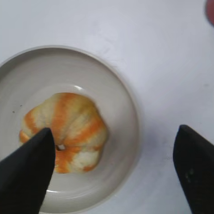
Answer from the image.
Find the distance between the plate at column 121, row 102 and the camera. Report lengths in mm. 282 millimetres
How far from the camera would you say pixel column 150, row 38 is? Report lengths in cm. 27.0 centimetres
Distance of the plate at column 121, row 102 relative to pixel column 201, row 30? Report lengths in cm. 13.3 centimetres
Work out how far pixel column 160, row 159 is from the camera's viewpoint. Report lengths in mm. 294 millimetres
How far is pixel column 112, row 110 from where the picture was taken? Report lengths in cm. 28.3 centimetres
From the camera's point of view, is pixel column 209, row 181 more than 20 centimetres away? no
